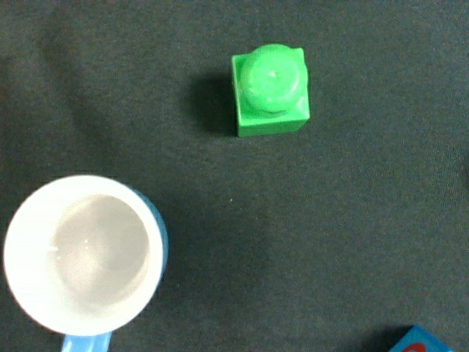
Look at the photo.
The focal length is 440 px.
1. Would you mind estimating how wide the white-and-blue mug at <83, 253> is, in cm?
About 6.1 cm.
